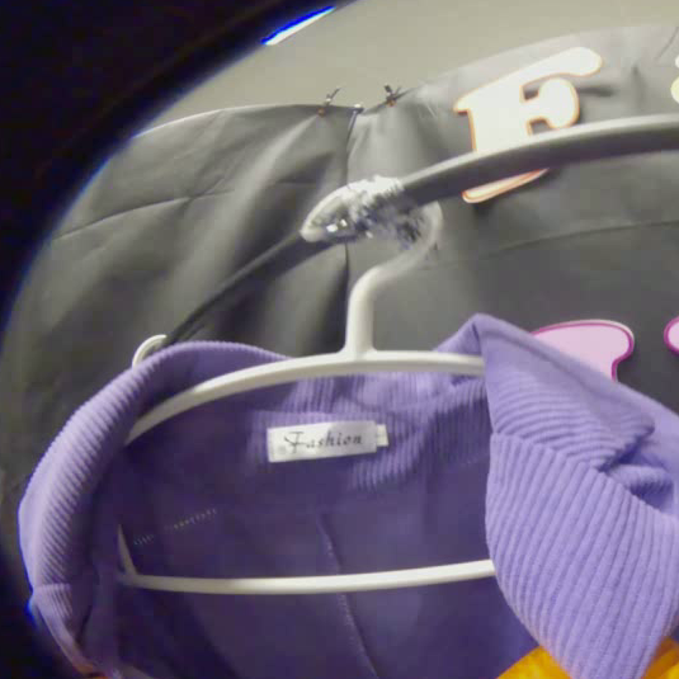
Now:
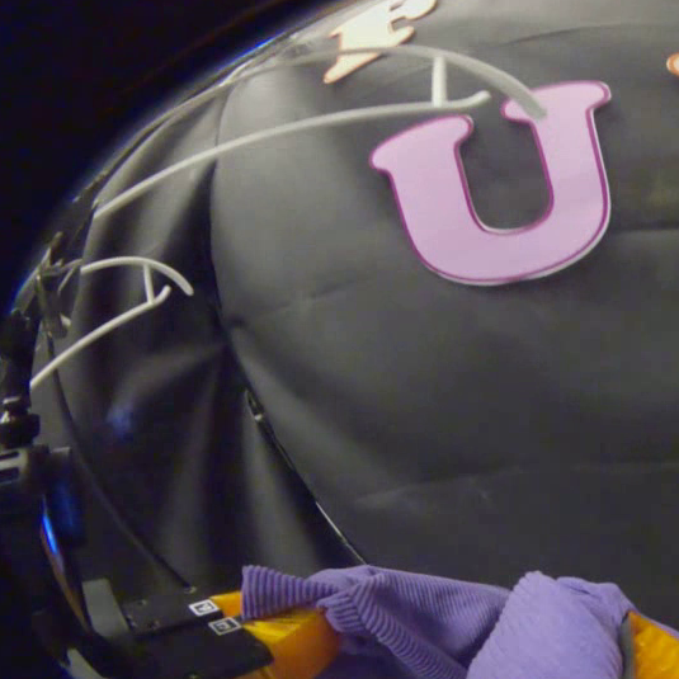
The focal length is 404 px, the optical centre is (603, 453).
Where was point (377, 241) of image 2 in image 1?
hidden
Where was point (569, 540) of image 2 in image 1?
out of view
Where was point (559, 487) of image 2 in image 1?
hidden
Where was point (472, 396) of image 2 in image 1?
hidden
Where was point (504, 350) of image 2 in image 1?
hidden
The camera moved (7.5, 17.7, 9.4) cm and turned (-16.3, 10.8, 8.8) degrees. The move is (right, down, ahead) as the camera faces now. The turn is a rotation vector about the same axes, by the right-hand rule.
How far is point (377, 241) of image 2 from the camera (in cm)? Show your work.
Same point in image 1: hidden, so can't triangulate
Estimated depth: about 37.8 cm
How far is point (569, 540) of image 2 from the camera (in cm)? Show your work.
Same point in image 1: out of view, so can't triangulate
Estimated depth: about 64.7 cm
